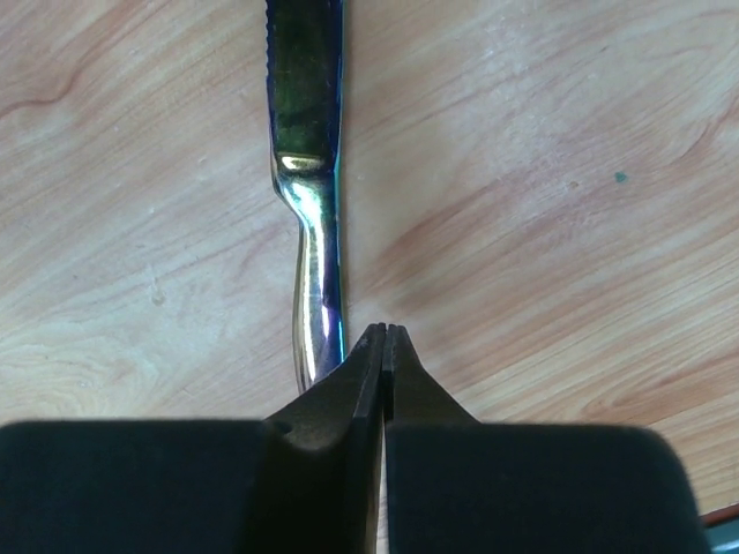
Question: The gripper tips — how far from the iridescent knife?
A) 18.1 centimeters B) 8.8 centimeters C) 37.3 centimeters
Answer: B) 8.8 centimeters

